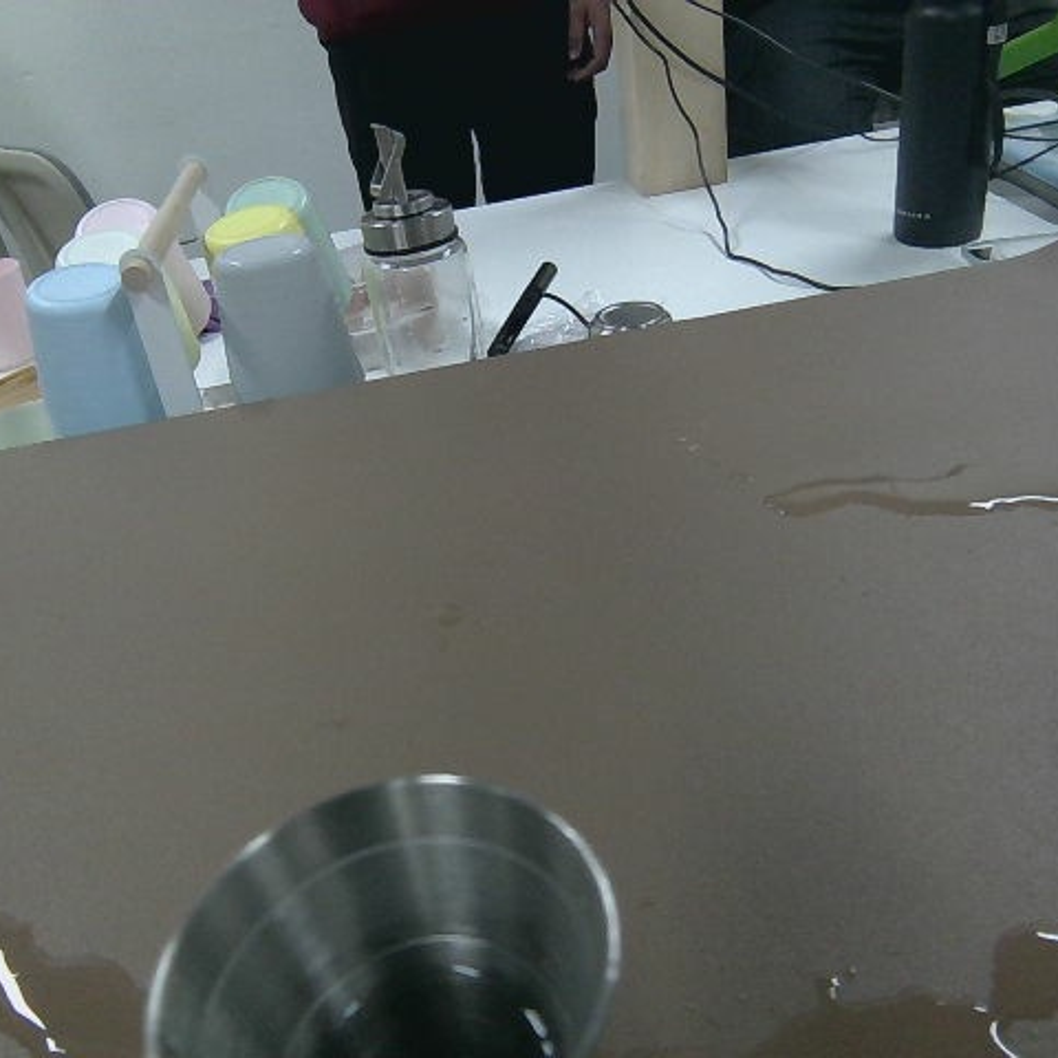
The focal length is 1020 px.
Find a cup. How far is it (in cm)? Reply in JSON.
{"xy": [424, 915], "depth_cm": 12.9}
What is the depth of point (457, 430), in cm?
46.0
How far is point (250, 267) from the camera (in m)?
0.531
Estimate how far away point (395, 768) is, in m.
0.289
